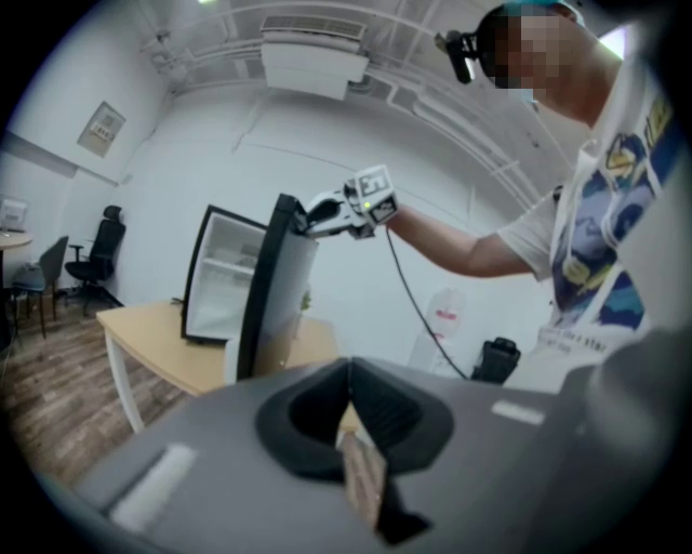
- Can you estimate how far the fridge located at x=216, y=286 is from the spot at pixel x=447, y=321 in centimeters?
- 163 cm
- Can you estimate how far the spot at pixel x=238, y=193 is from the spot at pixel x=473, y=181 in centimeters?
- 264 cm
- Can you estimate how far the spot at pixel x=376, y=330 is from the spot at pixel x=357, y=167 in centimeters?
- 154 cm
